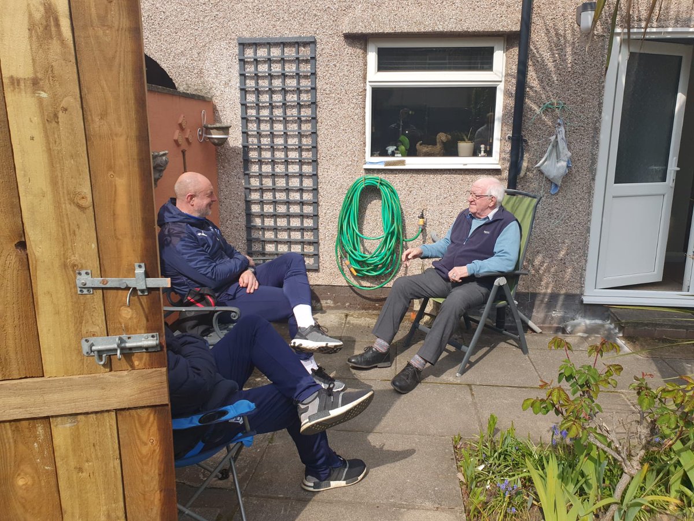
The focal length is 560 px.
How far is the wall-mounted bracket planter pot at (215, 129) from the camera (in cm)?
459.0
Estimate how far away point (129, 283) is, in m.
1.508
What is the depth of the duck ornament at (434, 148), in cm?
478.9
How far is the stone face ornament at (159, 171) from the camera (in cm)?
342.0
